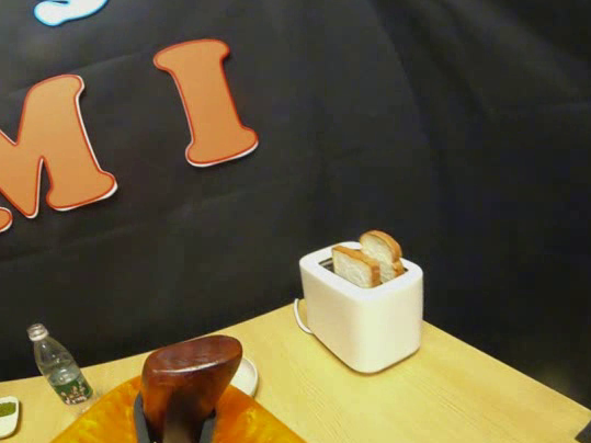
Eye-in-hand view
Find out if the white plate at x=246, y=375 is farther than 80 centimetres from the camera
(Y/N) N.
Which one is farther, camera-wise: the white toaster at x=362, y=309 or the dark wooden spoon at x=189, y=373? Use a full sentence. Of the white toaster at x=362, y=309 and the dark wooden spoon at x=189, y=373, the more remote from the camera is the white toaster.
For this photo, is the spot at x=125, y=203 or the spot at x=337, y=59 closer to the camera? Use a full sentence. In the comparison between the spot at x=125, y=203 and the spot at x=337, y=59, the closer to the camera is the spot at x=125, y=203.
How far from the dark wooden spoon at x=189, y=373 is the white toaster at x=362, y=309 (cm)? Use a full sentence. In the real scene, the white toaster at x=362, y=309 and the dark wooden spoon at x=189, y=373 are separated by 35.8 centimetres, point to point.
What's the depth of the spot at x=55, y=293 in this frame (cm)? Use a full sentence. Along the camera's viewing axis, the spot at x=55, y=293 is 58.7 centimetres out.
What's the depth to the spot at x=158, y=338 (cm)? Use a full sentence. The spot at x=158, y=338 sits 68.9 centimetres from the camera.
